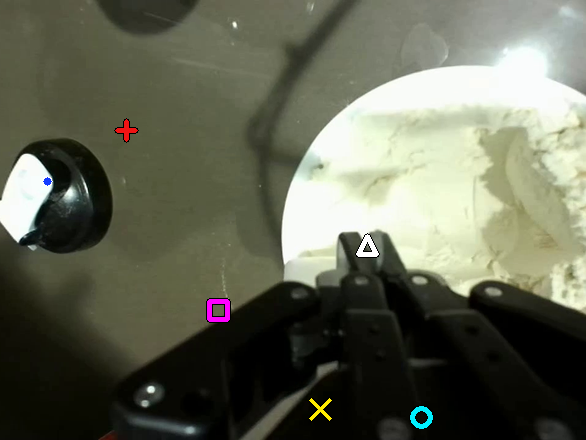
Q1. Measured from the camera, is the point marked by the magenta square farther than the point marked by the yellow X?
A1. Yep

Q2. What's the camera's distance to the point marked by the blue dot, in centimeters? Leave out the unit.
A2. 32.6

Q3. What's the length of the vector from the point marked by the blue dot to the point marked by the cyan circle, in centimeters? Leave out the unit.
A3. 33.0

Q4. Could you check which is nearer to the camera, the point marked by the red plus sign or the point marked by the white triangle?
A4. point marked by the white triangle

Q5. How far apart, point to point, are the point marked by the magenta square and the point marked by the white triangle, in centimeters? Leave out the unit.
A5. 21.5

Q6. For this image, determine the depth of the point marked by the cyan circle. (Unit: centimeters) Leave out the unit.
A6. 7.1

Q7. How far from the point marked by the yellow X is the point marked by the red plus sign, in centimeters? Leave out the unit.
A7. 31.7

